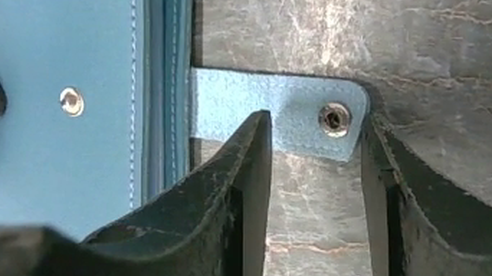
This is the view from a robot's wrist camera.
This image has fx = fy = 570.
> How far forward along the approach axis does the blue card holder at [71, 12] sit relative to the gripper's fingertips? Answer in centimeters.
3.1 centimeters
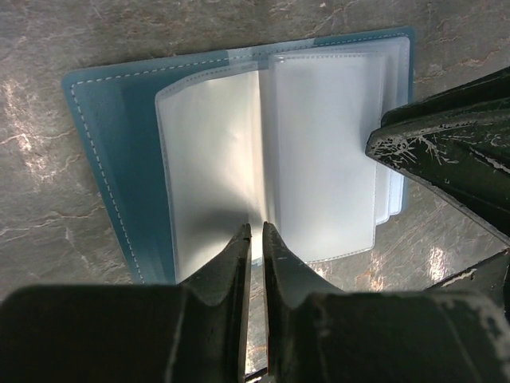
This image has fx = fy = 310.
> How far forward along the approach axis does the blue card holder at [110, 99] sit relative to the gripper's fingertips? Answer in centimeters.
1.7 centimeters
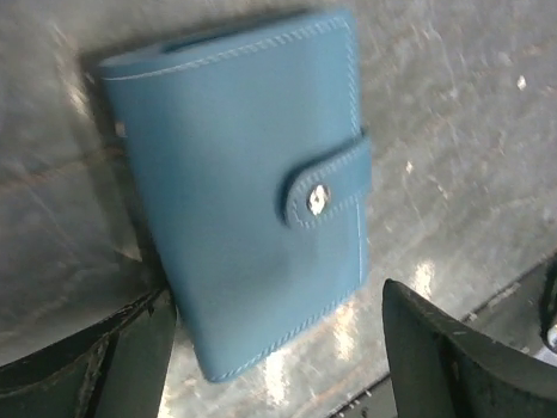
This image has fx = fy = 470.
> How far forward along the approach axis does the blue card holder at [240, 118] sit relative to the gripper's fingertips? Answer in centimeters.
2.0 centimeters
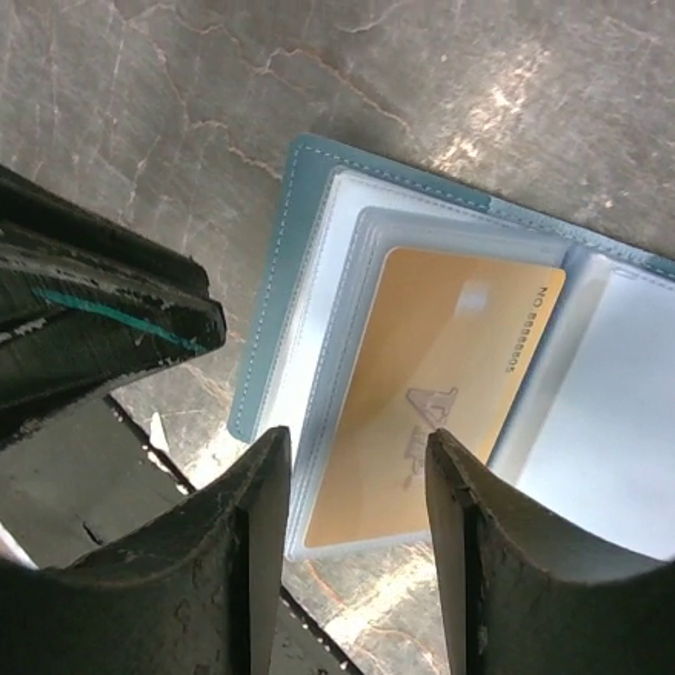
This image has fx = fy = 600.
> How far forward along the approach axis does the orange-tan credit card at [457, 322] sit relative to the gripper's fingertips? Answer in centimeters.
1.2 centimeters
